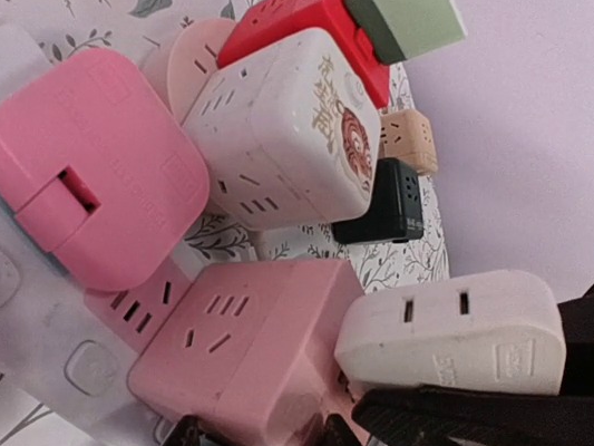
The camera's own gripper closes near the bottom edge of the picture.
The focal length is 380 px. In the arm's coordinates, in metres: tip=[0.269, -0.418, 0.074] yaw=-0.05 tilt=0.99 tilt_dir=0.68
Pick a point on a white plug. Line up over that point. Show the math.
White plug: at (453, 332)
Going straight down, the gripper lands at: (261, 434)
Gap right in the picture ~ 0.003 m
Gap up in the picture ~ 0.029 m
Picture right, in the arm's axes = (cos(yaw), sin(yaw)) = (cos(-0.05), sin(-0.05)) = (0.999, -0.050)
Picture up, in the arm's axes = (-sin(yaw), cos(yaw)) = (0.050, 0.999)
Move = gap right * picture right + gap up * picture up = 0.003 * (0.999, -0.050) + 0.029 * (0.050, 0.999) = (0.004, 0.029) m
Target = tip + move = (0.269, -0.418) + (0.004, 0.029) = (0.273, -0.389) m
Distance to move = sqrt(0.004**2 + 0.029**2) = 0.029 m
Lined up to begin with (within 0.02 m)? 0.029 >= 0.02, so no
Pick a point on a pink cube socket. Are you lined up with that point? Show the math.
Pink cube socket: at (252, 356)
Going straight down, the gripper lands at: (261, 434)
Gap right in the picture ~ -0.004 m
Gap up in the picture ~ 0.022 m
Picture right, in the arm's axes = (cos(yaw), sin(yaw)) = (cos(-0.05), sin(-0.05)) = (0.999, -0.050)
Picture up, in the arm's axes = (-sin(yaw), cos(yaw)) = (0.050, 0.999)
Move = gap right * picture right + gap up * picture up = -0.004 * (0.999, -0.050) + 0.022 * (0.050, 0.999) = (-0.003, 0.022) m
Target = tip + move = (0.269, -0.418) + (-0.003, 0.022) = (0.266, -0.396) m
Distance to move = sqrt((-0.003)**2 + 0.022**2) = 0.022 m
Lined up (within 0.02 m)? 0.022 >= 0.02, so no
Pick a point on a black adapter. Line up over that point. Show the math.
Black adapter: at (386, 204)
Going straight down, the gripper lands at: (261, 434)
Gap right in the picture ~ 0.170 m
Gap up in the picture ~ 0.101 m
Picture right, in the arm's axes = (cos(yaw), sin(yaw)) = (cos(-0.05), sin(-0.05)) = (0.999, -0.050)
Picture up, in the arm's axes = (-sin(yaw), cos(yaw)) = (0.050, 0.999)
Move = gap right * picture right + gap up * picture up = 0.170 * (0.999, -0.050) + 0.101 * (0.050, 0.999) = (0.175, 0.092) m
Target = tip + move = (0.269, -0.418) + (0.175, 0.092) = (0.444, -0.326) m
Distance to move = sqrt(0.175**2 + 0.092**2) = 0.198 m
Lined up to begin with (within 0.02 m)? 0.198 >= 0.02, so no
